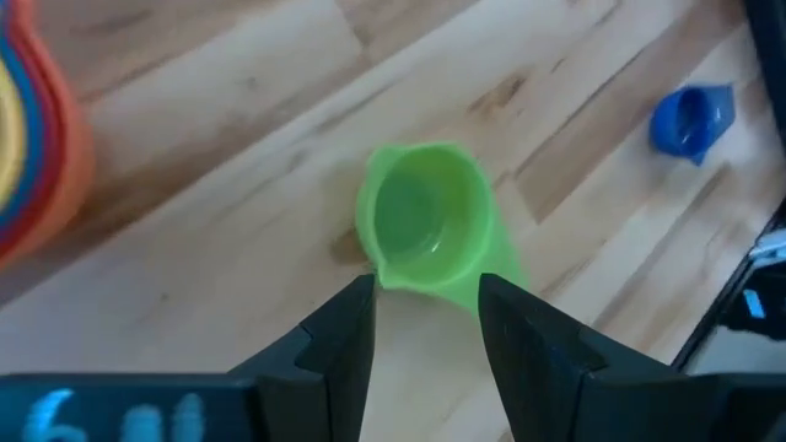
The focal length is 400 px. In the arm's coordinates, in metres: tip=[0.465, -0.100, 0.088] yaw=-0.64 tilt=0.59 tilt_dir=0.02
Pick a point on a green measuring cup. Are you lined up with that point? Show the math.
Green measuring cup: at (423, 227)
Where the gripper would land: (327, 264)
Gap right in the picture ≈ 0.049 m
Gap up in the picture ≈ 0.018 m
Picture right, in the arm's axes = (cos(yaw), sin(yaw)) = (cos(-0.64), sin(-0.64)) = (0.802, -0.597)
Picture up, in the arm's axes = (-sin(yaw), cos(yaw)) = (0.597, 0.802)
Move = gap right * picture right + gap up * picture up = 0.049 * (0.802, -0.597) + 0.018 * (0.597, 0.802) = (0.050, -0.015) m
New position = tip + move = (0.465, -0.100) + (0.050, -0.015) = (0.515, -0.115) m
Distance to move = sqrt(0.050^2 + (-0.015)^2) = 0.052 m
Lined up (within 0.02 m)? 0.052 >= 0.02, so no
